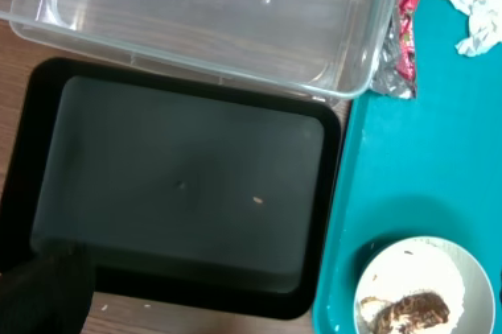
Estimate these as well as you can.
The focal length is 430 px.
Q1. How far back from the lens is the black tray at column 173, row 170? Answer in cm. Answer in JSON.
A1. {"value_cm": 39.6}

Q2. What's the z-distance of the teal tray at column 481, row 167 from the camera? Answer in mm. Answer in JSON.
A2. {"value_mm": 417}

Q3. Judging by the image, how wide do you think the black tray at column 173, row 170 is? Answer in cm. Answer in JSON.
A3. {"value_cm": 27.6}

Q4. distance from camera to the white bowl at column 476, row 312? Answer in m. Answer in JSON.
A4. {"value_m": 0.378}

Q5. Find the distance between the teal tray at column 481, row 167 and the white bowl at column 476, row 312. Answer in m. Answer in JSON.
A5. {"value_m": 0.132}

